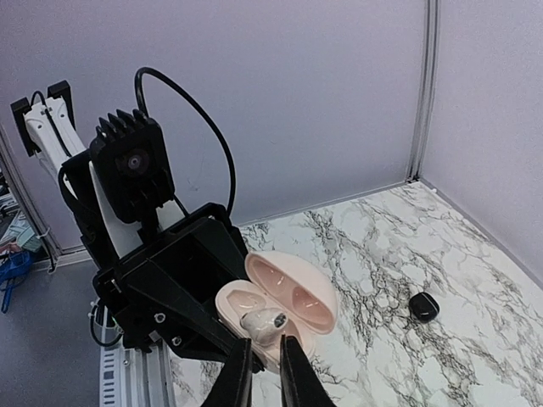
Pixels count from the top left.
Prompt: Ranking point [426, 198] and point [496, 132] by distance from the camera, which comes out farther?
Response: Point [426, 198]

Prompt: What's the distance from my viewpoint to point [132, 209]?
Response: About 14 centimeters

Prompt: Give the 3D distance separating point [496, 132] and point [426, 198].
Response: About 26 centimeters

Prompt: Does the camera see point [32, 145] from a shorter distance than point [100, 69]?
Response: Yep

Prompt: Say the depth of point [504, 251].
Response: About 50 centimeters

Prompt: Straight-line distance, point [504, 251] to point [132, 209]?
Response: About 72 centimeters

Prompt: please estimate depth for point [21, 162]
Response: About 48 centimeters

